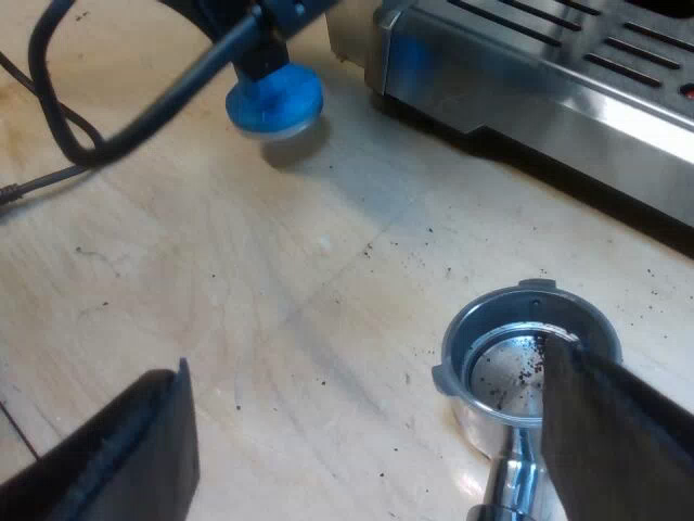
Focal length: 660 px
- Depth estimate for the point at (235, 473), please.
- Roughly 25.3 centimeters from the viewpoint.
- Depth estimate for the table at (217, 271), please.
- Roughly 31.8 centimeters from the viewpoint.
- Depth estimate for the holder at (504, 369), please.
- Roughly 25.2 centimeters from the viewpoint.
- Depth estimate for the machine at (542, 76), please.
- Roughly 29.5 centimeters from the viewpoint.
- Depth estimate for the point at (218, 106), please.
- Roughly 40.0 centimeters from the viewpoint.
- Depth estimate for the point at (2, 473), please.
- Roughly 26.4 centimeters from the viewpoint.
